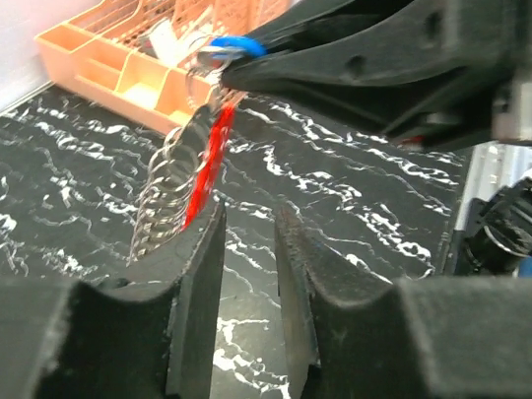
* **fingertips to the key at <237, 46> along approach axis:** 5.7 centimetres
